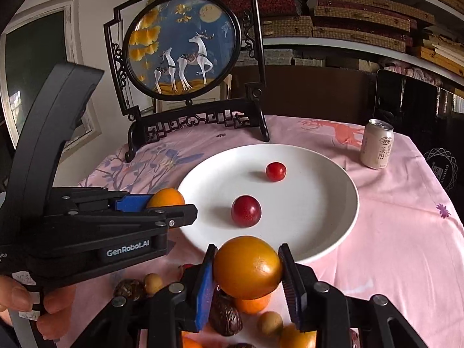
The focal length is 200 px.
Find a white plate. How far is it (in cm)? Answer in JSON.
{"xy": [309, 210], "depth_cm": 27.1}
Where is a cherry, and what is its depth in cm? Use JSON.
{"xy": [246, 210], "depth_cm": 23.9}
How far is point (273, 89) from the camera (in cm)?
103.9
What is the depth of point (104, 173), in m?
0.44
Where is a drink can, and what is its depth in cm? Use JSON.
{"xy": [378, 135], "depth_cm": 30.3}
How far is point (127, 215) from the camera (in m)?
0.09
